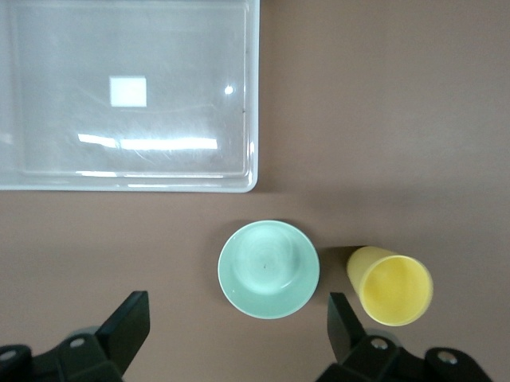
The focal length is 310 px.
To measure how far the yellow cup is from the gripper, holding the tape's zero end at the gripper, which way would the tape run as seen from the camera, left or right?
right
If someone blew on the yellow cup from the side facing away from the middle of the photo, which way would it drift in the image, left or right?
left
